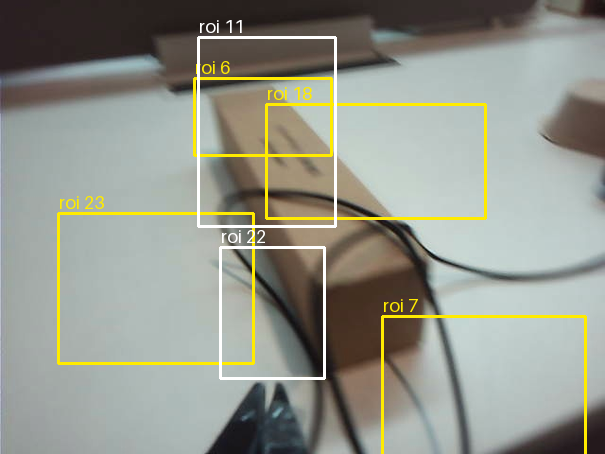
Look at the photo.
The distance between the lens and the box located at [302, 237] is 24.4cm.
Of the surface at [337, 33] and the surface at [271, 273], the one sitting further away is the surface at [337, 33].
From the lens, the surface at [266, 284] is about 29.7cm away.
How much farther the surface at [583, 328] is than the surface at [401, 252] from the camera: 4.3cm.
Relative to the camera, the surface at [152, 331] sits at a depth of 27.8cm.
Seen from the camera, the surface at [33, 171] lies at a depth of 44.8cm.
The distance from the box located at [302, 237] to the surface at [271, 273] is 8.3cm.
